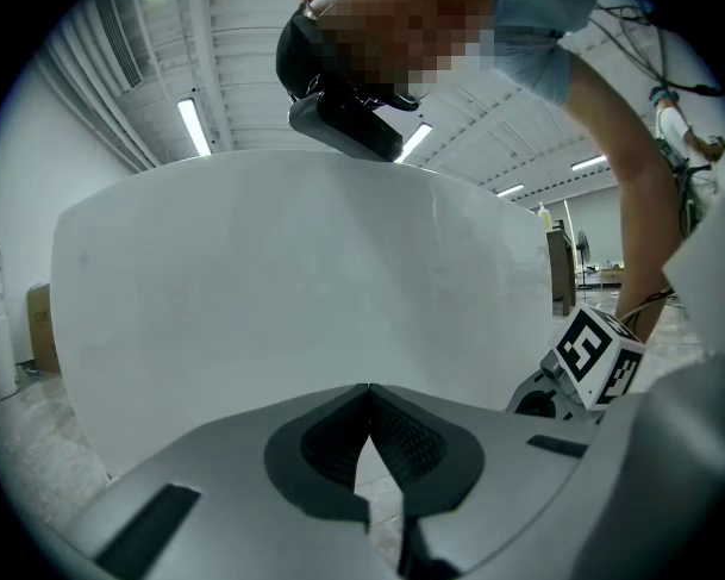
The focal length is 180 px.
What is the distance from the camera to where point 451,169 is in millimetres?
3306

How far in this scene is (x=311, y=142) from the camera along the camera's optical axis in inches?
96.40

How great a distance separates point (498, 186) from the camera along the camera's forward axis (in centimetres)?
369.7

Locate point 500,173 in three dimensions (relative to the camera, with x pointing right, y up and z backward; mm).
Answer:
(3210, 2766, -3165)

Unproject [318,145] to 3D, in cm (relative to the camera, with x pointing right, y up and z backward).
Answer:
(-75.1, 244.8, -255.5)

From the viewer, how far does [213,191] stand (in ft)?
1.041

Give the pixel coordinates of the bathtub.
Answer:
(304, 273)

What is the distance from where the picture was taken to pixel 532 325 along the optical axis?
0.553 metres

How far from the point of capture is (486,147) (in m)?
2.446

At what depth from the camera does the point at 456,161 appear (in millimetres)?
2997

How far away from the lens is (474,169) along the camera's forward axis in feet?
10.506
